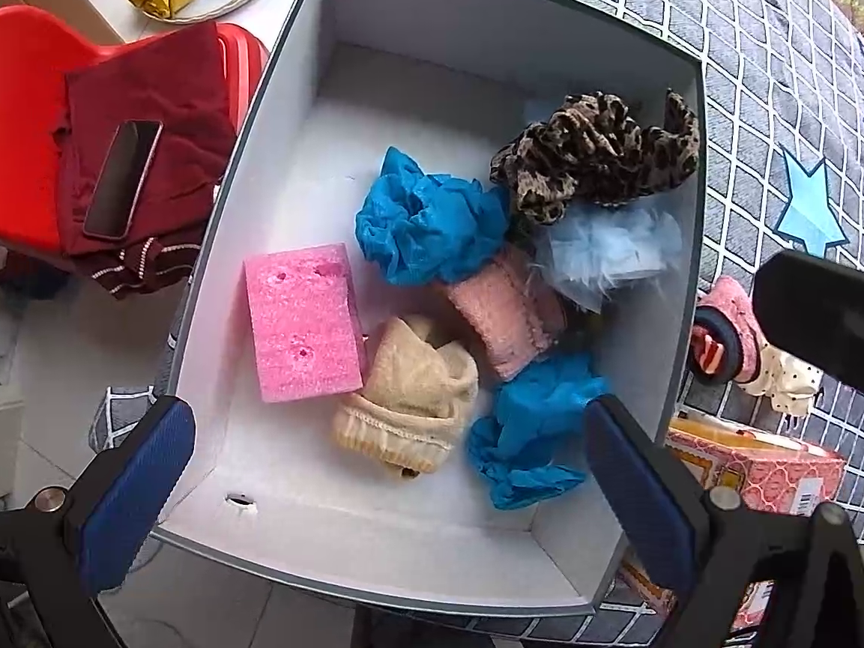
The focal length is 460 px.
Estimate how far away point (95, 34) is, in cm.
68.8
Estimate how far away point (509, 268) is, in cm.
22.6
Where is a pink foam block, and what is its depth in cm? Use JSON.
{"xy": [308, 338], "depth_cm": 20.8}
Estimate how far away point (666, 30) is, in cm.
28.7
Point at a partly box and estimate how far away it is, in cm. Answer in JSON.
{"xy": [736, 459], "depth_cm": 12.4}
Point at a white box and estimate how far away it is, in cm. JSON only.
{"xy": [420, 53], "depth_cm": 26.7}
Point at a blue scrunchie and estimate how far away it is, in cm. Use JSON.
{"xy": [425, 226], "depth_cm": 18.4}
